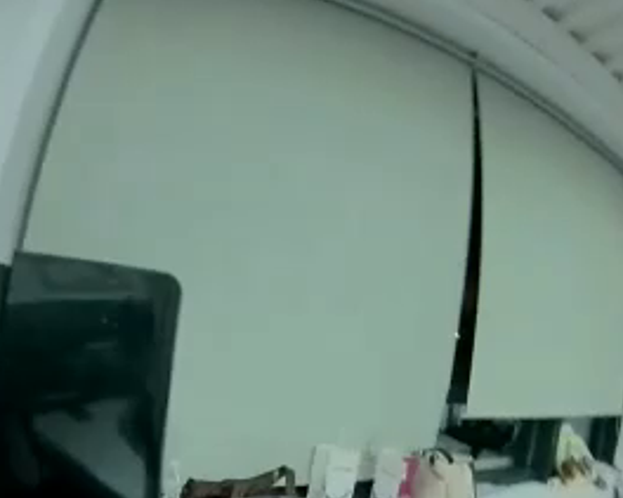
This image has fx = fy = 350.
Q: checking depth order, the spot at pixel (220, 400) or the spot at pixel (529, 180) nearer the camera?
1) the spot at pixel (220, 400)
2) the spot at pixel (529, 180)
A: 1
Q: Please tell me the depth of the spot at pixel (407, 20) as seen from the camera.
1) 1.71 m
2) 3.28 m
3) 0.89 m
A: 1
Q: Estimate how far from the lens the spot at pixel (93, 74) is.
1) 1.77 m
2) 0.74 m
3) 1.15 m
4) 0.48 m
A: 3
Q: Depth of the spot at pixel (534, 81) from the viewer?
1) 0.67 m
2) 0.39 m
3) 1.96 m
4) 1.15 m
A: 3
